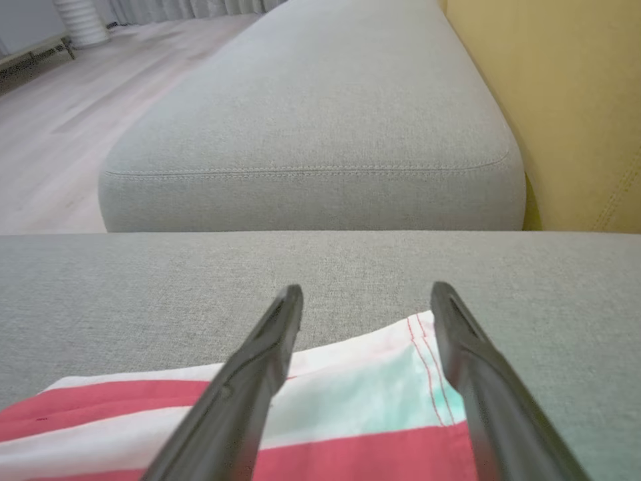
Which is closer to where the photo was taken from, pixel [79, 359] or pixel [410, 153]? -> Pixel [79, 359]
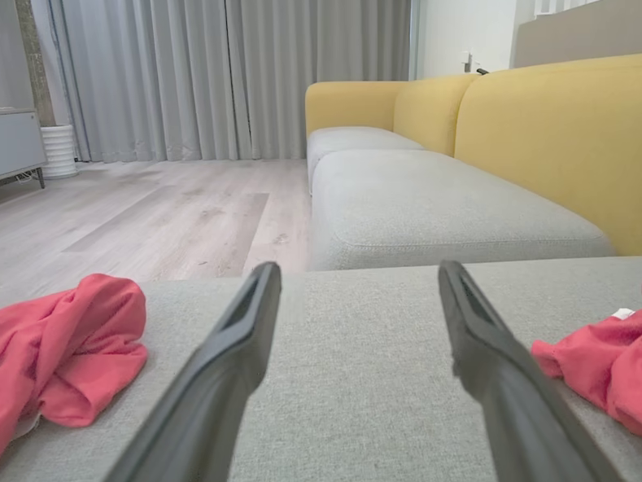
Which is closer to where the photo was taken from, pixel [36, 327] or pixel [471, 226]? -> Pixel [36, 327]
